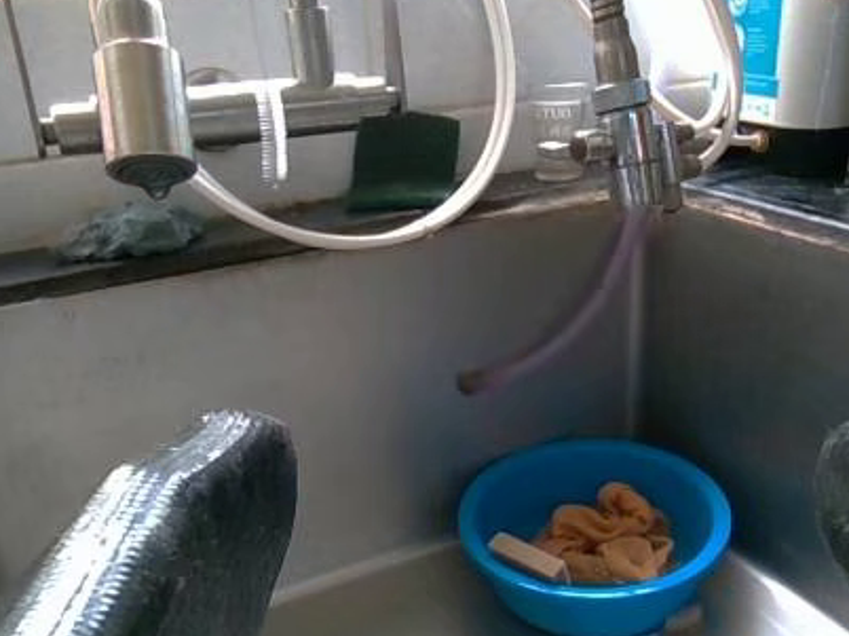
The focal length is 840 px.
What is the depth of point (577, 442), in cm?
58.6
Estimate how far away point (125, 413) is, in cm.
45.0
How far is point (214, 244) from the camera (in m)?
0.444
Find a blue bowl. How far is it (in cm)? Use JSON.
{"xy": [516, 495], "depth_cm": 56.7}
